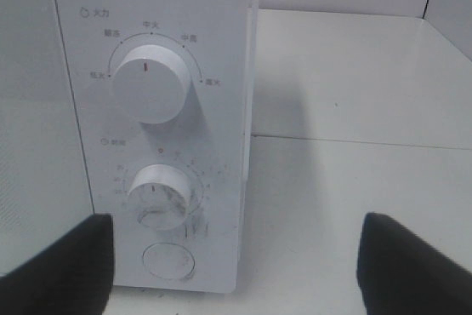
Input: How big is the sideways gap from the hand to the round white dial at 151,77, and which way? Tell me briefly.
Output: About 4 centimetres to the left, I think.
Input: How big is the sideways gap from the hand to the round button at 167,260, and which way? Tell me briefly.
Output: About 5 centimetres to the left, I think.
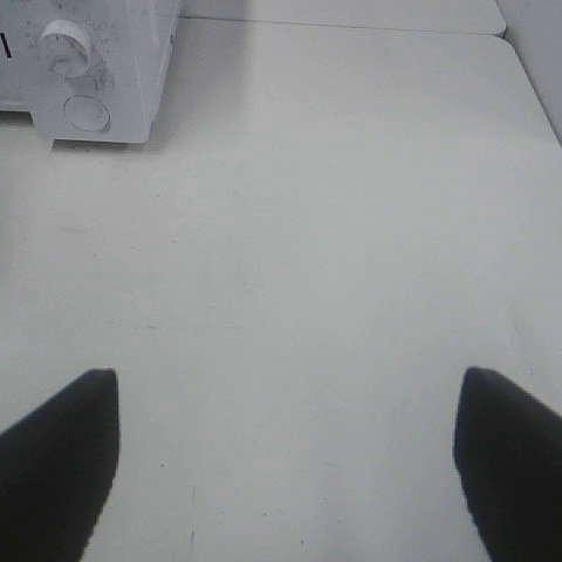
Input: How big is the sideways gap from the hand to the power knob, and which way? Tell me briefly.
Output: About 15 centimetres to the left, I think.
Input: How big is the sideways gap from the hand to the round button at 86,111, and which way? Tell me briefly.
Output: About 16 centimetres to the left, I think.
